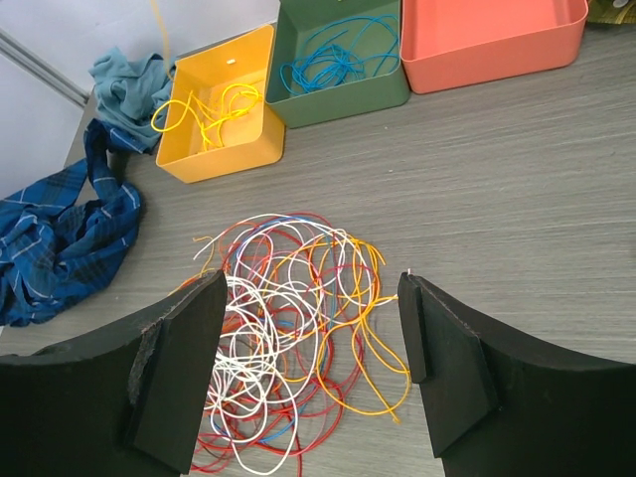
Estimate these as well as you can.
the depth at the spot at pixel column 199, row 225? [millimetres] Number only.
561
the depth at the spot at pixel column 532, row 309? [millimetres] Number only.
349
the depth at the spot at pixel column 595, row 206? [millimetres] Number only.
358
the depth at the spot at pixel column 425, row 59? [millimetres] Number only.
426
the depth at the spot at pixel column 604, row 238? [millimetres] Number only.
346
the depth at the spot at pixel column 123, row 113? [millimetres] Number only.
667
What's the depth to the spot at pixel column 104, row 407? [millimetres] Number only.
68
